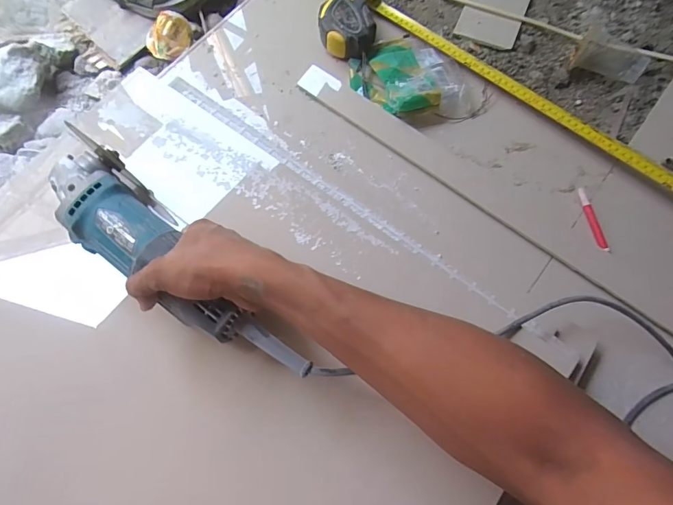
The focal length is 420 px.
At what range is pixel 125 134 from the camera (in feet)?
1.633

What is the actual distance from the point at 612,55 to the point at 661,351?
0.492m

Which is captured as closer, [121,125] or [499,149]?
[121,125]

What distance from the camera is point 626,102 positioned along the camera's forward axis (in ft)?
2.055

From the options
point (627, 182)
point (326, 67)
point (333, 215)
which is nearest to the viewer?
point (333, 215)

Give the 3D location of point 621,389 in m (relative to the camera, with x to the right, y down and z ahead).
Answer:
(0.315, 0.151, 0.468)

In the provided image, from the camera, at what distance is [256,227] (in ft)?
1.508

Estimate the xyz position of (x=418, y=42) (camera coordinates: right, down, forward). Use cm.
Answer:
(12.8, -32.5, 65.6)

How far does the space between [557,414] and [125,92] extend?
0.574 meters

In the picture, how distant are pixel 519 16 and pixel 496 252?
47.1 centimetres

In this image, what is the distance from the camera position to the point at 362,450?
21.11 inches

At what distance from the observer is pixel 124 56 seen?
0.780m

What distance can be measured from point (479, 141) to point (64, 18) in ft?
2.648

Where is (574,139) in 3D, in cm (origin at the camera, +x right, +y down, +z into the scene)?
(33.7, -16.0, 59.9)

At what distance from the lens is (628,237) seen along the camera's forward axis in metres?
0.518

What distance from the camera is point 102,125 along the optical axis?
501mm

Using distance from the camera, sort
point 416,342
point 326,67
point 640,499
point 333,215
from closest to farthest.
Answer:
point 640,499 < point 416,342 < point 333,215 < point 326,67

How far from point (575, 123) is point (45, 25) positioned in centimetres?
93.8

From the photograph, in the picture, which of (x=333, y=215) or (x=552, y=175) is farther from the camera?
(x=552, y=175)

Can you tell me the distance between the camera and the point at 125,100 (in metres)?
0.530

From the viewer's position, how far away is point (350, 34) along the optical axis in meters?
0.613

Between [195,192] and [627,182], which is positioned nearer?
[195,192]

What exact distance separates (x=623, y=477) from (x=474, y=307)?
9.74 inches
